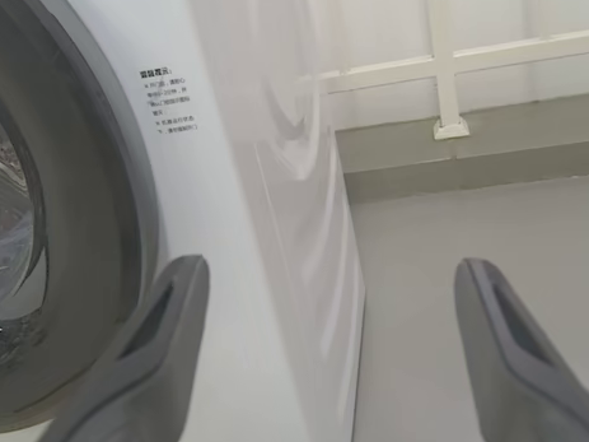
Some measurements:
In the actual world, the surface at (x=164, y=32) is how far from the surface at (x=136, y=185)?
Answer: 4 inches
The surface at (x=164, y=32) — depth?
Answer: 16 inches
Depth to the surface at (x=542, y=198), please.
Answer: 47 inches
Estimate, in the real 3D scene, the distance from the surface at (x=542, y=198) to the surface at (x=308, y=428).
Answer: 32 inches
